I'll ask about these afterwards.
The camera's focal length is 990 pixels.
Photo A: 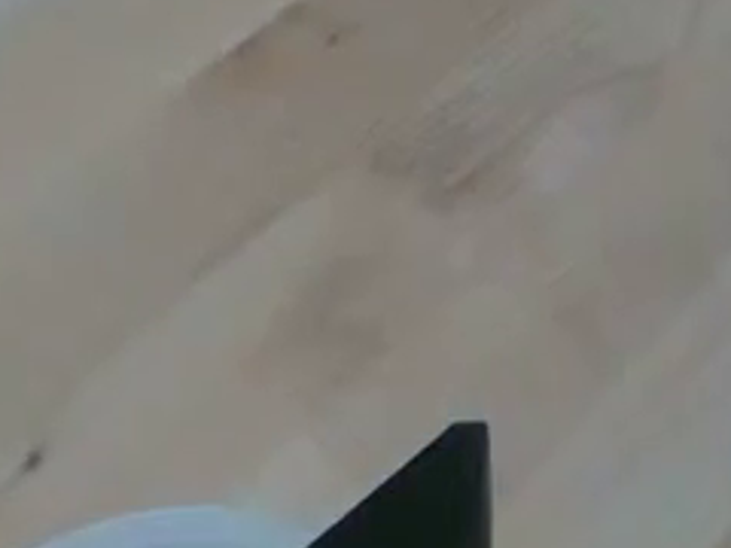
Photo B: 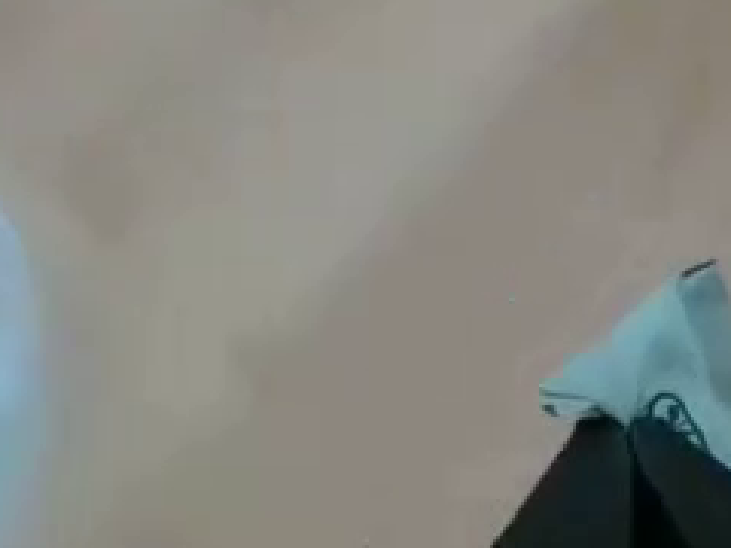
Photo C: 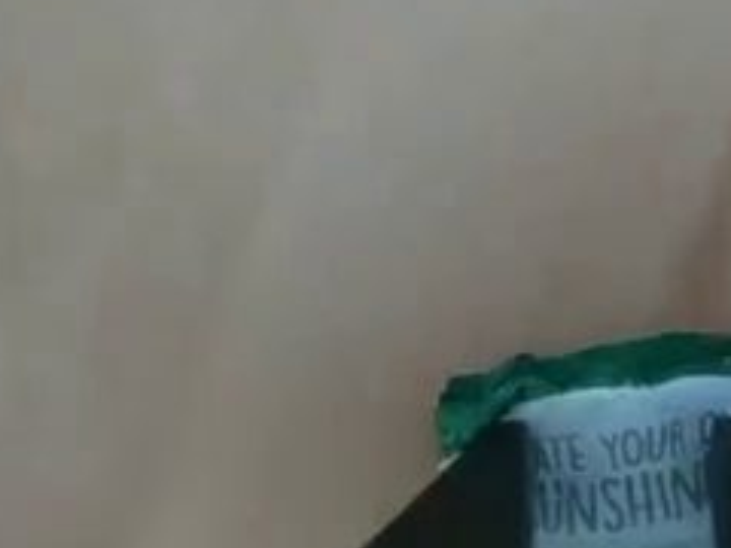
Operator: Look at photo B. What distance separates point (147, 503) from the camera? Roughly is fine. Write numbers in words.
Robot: nineteen centimetres
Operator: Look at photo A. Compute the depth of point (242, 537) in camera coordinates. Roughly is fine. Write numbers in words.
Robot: nineteen centimetres
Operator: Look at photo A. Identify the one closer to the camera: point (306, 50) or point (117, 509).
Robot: point (117, 509)
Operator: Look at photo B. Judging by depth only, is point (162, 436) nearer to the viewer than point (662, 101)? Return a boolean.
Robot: true
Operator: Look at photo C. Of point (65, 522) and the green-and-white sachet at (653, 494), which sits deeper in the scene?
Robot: point (65, 522)
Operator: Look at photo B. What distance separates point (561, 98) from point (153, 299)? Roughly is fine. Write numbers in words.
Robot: ten centimetres
